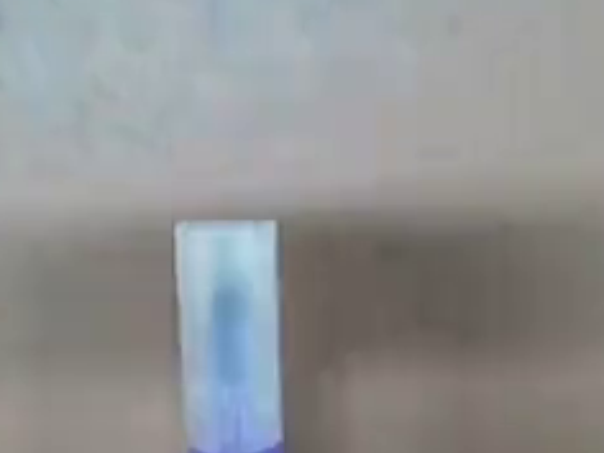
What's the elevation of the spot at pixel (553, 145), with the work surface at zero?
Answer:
0mm.
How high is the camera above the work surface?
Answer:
187mm.
